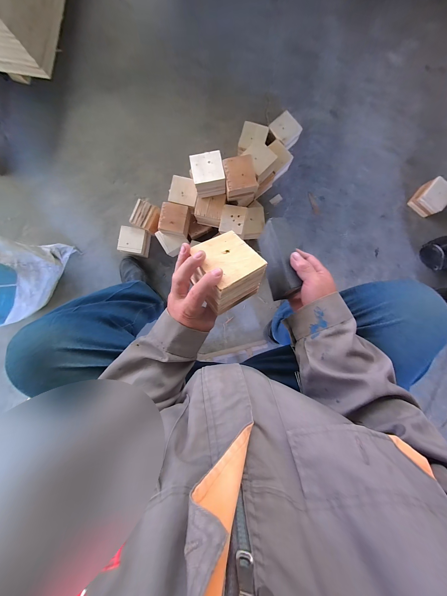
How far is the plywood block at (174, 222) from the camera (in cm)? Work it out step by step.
Opposite edges: (178, 203), (172, 234)
Physical size ≈ 10.9 cm
Apparent size = √((178 - 172)² + (234 - 203)²) = 32 px
Focal length ≈ 210 px
Depth = focal length × physical size / apparent size = 210 × 10.9 / 32 = 71.5 cm
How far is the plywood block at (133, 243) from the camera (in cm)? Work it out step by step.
Opposite edges: (118, 239), (149, 245)
Physical size ≈ 12.5 cm
Apparent size = √((149 - 118)² + (245 - 239)²) = 32 px
Depth = focal length × physical size / apparent size = 210 × 12.5 / 32 = 82.0 cm
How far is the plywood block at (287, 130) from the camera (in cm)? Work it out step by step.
Opposite edges: (275, 118), (296, 142)
Physical size ≈ 11.7 cm
Apparent size = √((296 - 275)² + (142 - 118)²) = 32 px
Depth = focal length × physical size / apparent size = 210 × 11.7 / 32 = 76.8 cm
